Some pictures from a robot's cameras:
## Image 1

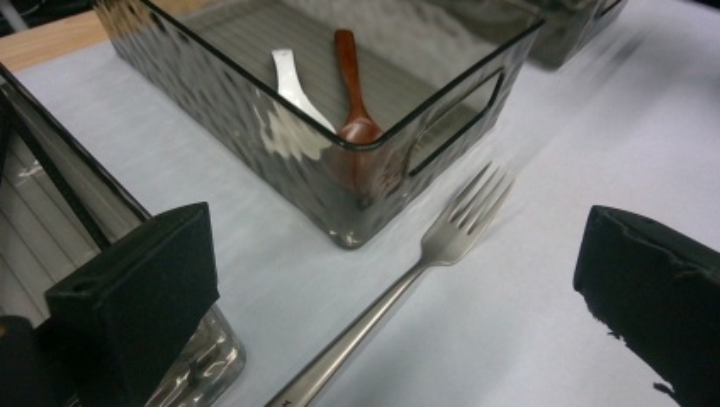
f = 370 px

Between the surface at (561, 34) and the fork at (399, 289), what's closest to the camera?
the fork at (399, 289)
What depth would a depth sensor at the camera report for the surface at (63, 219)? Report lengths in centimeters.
19.1 cm
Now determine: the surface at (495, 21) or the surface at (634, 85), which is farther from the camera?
the surface at (634, 85)
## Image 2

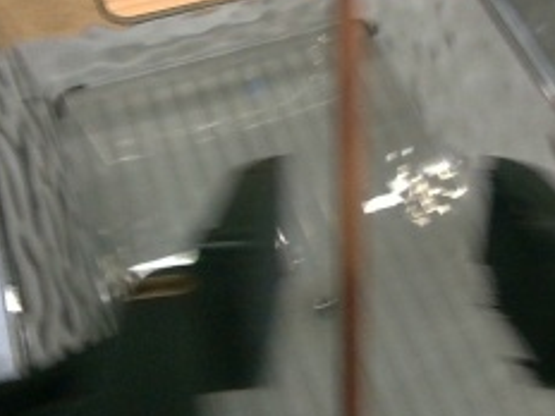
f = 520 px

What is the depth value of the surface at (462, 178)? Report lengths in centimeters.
21.2 cm
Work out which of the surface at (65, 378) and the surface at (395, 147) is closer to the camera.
the surface at (65, 378)
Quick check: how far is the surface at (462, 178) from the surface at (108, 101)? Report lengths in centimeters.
15.5 cm
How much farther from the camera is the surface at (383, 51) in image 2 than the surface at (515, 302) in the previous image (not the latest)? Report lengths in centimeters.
6.1 cm
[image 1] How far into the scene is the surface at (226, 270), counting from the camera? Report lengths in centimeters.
18.2 cm
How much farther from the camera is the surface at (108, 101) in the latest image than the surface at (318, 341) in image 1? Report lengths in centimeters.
6.7 cm
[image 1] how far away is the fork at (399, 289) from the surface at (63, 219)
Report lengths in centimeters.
17.8 cm
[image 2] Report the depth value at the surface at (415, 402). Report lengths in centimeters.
18.4 cm
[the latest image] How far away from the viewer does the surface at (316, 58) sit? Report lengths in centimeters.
24.1 cm
